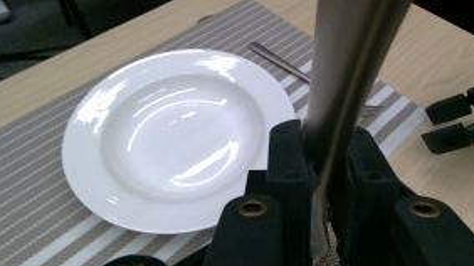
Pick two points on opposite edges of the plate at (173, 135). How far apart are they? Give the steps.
True size ≈ 20.7 cm
Edges: (101, 217), (238, 57)
Size in the image = √((238 − 101)² + (217 − 57)²) = 211 px
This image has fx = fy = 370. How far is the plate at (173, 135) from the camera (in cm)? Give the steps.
Depth = focal length × true size ÷ size in the image = 370 × 20.7 ÷ 211 = 36.3 cm
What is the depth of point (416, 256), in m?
0.062
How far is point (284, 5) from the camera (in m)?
0.519
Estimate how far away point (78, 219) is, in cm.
31.6
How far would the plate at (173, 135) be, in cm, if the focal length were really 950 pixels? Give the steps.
Depth = focal length × true size ÷ size in the image = 950 × 20.7 ÷ 211 = 93.2 cm
